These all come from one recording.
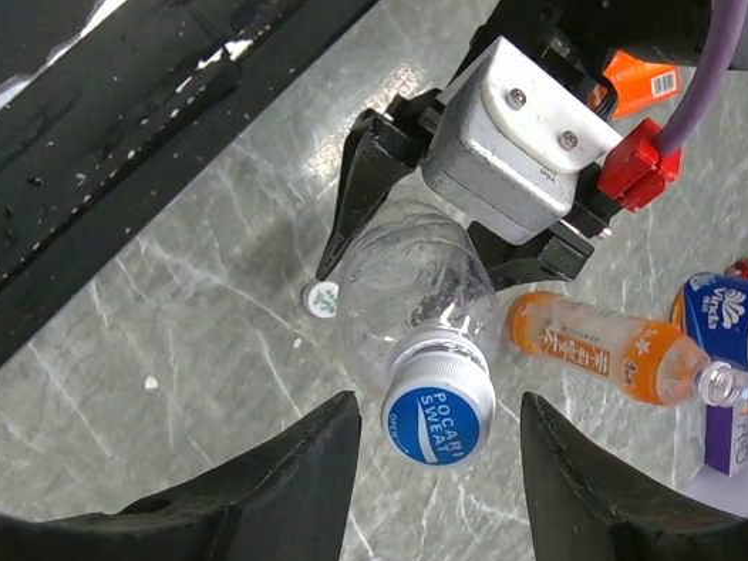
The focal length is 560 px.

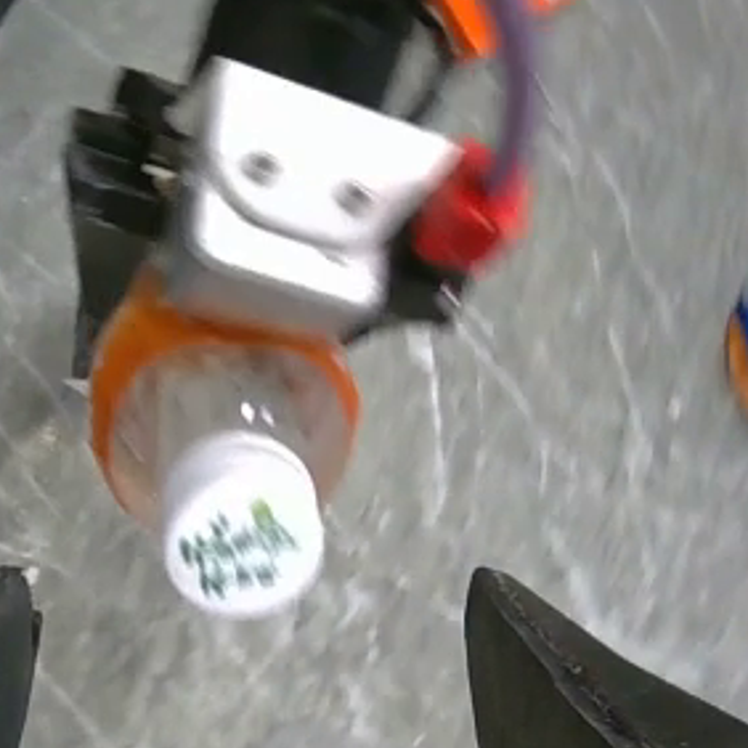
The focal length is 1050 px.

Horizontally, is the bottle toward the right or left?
left

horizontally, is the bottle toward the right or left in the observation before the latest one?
right

